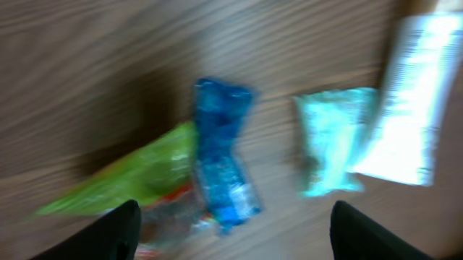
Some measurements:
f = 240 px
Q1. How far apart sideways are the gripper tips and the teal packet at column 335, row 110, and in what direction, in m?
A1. Right 0.107 m.

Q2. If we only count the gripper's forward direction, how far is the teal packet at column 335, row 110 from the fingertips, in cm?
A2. Roughly 15.6 cm.

